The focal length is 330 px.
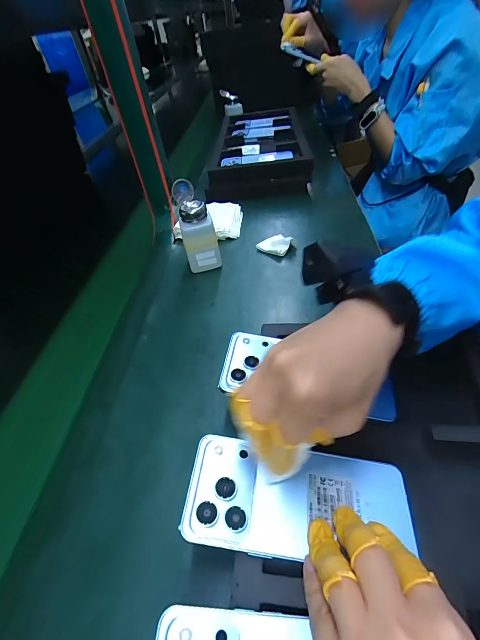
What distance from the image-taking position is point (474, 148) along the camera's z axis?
0.739 m

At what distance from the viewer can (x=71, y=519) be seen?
0.284 metres

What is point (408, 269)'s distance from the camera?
0.859 ft

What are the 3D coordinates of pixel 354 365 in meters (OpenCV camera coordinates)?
(0.071, 0.029, 0.206)

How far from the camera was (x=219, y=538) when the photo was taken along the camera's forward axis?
8.78 inches

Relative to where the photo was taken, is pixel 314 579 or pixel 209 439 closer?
pixel 314 579

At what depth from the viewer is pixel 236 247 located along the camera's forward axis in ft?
1.908

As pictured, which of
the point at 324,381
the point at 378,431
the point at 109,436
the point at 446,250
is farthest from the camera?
the point at 109,436

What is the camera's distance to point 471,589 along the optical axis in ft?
0.696

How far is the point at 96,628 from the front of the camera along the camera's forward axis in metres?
0.228

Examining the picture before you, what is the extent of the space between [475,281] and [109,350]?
432mm

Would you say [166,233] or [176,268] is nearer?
[176,268]

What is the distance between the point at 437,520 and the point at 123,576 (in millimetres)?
238

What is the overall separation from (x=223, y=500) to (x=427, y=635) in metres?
0.133

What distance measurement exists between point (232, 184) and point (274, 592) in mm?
667

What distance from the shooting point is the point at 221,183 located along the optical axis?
693 millimetres

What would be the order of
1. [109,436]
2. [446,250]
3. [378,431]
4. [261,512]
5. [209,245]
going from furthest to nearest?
[209,245]
[109,436]
[378,431]
[446,250]
[261,512]

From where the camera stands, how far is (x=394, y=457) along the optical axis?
0.278 m

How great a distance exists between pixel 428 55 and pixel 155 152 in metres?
0.528

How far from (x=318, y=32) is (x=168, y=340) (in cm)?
81.6

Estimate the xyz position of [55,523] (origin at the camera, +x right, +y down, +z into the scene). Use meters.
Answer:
(-0.161, 0.178, 0.289)

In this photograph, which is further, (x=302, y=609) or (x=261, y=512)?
(x=261, y=512)

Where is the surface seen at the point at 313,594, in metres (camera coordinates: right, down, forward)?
(0.043, 0.162, 0.194)
